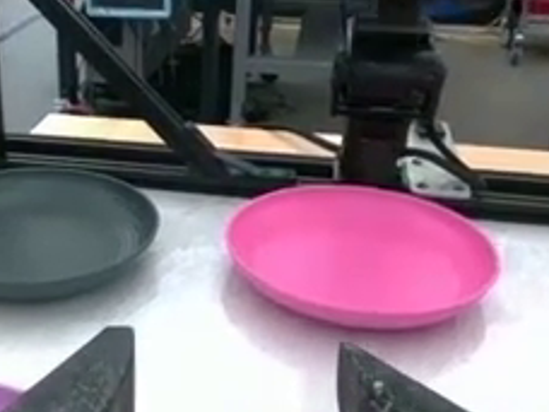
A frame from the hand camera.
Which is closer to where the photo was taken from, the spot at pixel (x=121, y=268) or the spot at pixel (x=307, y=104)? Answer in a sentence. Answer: The spot at pixel (x=121, y=268) is in front.
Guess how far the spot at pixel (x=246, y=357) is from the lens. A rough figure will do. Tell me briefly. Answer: Approximately 489 mm.
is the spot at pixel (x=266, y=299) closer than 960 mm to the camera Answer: yes
